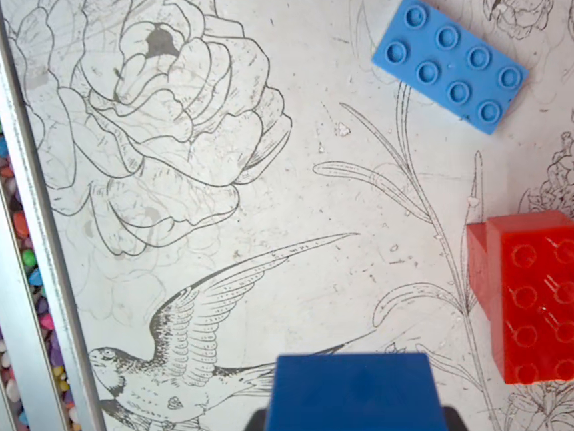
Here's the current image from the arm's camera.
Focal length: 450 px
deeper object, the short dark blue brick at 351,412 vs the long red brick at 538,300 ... the long red brick
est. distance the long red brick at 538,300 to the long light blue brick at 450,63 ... 0.099 meters
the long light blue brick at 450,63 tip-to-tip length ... 0.064 meters
